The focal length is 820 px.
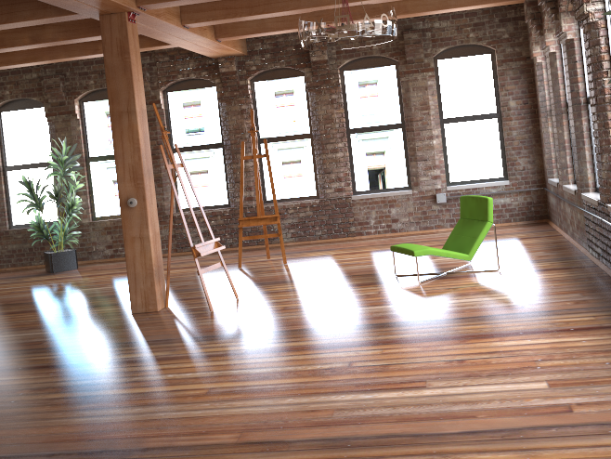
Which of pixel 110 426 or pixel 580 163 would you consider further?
pixel 580 163

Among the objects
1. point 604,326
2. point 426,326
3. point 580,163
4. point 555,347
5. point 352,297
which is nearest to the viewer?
point 555,347

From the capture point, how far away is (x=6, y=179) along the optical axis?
1406cm

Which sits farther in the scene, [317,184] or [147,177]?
[317,184]

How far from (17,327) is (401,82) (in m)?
6.89

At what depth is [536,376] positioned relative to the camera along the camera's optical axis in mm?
4974

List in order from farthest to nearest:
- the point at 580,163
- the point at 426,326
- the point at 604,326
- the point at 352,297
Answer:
the point at 580,163, the point at 352,297, the point at 426,326, the point at 604,326

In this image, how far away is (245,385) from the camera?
5511mm

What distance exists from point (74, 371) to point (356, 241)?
22.6 ft

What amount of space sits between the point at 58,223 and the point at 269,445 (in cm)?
1048

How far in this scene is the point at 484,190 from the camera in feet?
41.4

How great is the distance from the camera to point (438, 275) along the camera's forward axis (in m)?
8.76

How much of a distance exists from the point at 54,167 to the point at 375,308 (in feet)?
23.7

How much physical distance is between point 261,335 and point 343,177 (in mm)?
6351

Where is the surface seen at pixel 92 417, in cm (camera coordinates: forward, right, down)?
(519, -130, 114)

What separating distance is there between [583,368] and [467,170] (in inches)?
314

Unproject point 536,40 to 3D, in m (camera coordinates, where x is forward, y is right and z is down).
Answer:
(11.71, 3.36, -2.74)

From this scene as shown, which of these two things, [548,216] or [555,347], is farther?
[548,216]

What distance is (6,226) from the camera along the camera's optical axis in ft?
46.2

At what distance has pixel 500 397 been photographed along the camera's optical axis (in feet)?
15.4

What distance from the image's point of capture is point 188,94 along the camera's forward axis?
13409 mm

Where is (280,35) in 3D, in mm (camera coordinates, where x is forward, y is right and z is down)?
(12814, -391, -3060)

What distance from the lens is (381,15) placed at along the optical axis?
6.23 metres
